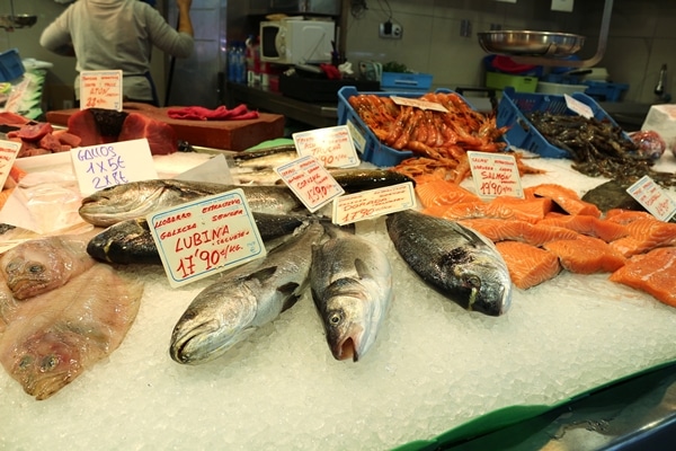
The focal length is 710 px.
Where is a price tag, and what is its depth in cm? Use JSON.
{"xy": [205, 237], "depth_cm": 100.9}
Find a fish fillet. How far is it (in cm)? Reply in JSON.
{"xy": [528, 263], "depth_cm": 110.7}
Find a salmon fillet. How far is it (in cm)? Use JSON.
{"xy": [518, 230], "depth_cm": 120.4}
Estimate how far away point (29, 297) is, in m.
0.992
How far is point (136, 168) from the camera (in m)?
1.345
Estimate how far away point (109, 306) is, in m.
0.973
